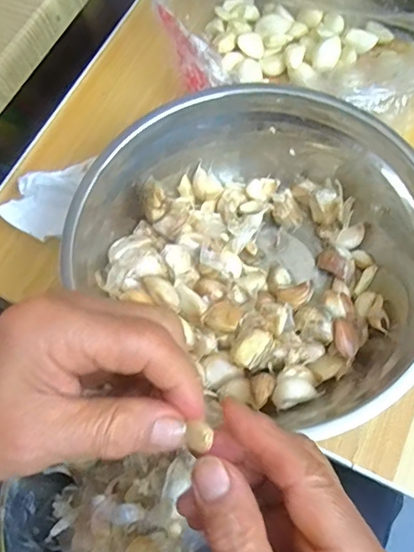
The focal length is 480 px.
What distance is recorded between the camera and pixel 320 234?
1.268ft

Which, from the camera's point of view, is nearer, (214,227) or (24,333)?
(24,333)

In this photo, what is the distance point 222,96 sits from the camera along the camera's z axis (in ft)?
1.179

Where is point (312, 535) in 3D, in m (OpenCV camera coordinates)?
(0.043, 0.104, 0.190)

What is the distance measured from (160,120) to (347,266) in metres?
0.178

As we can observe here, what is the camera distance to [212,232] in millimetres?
365

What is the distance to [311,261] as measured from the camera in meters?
0.384

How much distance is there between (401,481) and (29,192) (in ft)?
1.208

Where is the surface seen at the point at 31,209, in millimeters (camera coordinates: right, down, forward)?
(-147, -56, 416)

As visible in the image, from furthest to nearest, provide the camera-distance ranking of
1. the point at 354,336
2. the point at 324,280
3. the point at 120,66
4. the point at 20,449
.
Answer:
the point at 120,66 → the point at 324,280 → the point at 354,336 → the point at 20,449

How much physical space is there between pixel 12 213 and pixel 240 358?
23.0 centimetres

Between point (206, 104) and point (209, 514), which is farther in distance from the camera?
point (206, 104)

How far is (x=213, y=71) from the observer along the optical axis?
43.1cm

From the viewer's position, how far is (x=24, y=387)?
19.7cm

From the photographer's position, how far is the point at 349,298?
35.9cm

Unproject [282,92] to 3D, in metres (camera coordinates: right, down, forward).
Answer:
(0.056, -0.136, 0.357)

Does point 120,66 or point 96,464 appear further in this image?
point 120,66

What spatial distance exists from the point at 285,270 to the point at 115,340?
8.06 inches

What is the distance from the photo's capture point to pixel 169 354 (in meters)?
0.206

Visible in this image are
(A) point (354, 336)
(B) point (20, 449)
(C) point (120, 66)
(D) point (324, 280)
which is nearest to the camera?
(B) point (20, 449)

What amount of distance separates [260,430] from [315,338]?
0.142m

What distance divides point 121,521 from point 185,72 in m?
0.375

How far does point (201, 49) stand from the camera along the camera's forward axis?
41.3 centimetres
